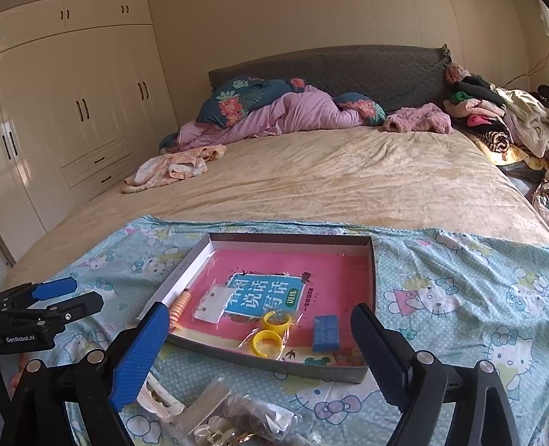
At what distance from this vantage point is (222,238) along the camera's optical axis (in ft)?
1.516

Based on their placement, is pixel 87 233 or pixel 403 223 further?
pixel 87 233

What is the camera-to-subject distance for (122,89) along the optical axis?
1.935 meters

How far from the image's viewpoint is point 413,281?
32.2cm

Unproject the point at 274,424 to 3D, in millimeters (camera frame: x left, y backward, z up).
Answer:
(-3, -166, -178)

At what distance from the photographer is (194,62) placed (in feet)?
7.228

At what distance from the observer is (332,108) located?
1349 millimetres

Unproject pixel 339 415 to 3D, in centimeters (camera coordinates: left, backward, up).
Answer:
(-6.9, -18.3, -18.8)

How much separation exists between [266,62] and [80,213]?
6.133 ft

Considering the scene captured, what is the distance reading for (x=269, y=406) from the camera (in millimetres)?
188

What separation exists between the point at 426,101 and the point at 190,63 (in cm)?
236.1

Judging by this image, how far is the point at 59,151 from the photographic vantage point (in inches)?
56.99

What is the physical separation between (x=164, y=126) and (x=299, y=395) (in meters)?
3.021

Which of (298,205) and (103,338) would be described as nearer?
(103,338)

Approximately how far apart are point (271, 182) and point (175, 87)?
100.62 inches

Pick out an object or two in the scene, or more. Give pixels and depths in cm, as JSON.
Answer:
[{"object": "little blue box", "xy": [326, 333], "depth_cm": 25.0}, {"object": "pink book", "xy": [326, 273], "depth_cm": 37.2}]

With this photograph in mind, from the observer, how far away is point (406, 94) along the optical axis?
1493 millimetres

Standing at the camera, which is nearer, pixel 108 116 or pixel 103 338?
pixel 103 338
